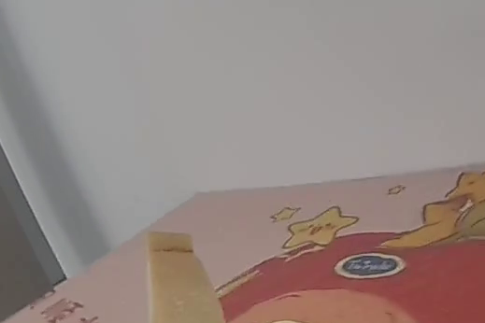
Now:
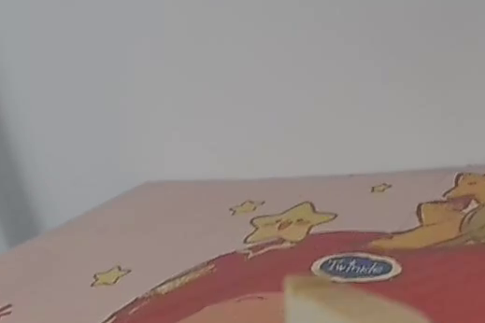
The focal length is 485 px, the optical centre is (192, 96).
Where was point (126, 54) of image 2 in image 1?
[167, 83]
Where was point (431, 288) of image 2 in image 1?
[423, 283]
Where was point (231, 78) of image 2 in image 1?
[261, 100]
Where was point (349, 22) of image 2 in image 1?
[356, 49]
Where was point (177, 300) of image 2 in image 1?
[230, 301]
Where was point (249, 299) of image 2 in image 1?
[288, 297]
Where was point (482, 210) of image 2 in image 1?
[475, 209]
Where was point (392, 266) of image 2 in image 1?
[397, 263]
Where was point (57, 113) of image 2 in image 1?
[111, 136]
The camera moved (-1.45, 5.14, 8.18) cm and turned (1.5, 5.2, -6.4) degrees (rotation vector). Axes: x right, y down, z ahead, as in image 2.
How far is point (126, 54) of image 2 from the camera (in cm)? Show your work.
Match in image 1: (167, 83)
Lens distortion: small
Without the rotation = (167, 83) rotated by (-1.5, -5.2, 6.4) degrees = (124, 90)
Disparity in y = 90 - 54 = 36 px
Pixels from centre = 90 - 96 = -6 px
Depth = (focal length × move down - pixels from centre × move ahead) / disparity = (485 × 5.14 - (-6) × 8.18) / 36 = (2492.9 - (-49.08)) / 36 = 2541.98 / 36 = 70.6 cm
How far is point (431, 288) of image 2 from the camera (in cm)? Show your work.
Match in image 1: (423, 283)
Lens distortion: too large to triangulate
Depth ≈ 25.8 cm
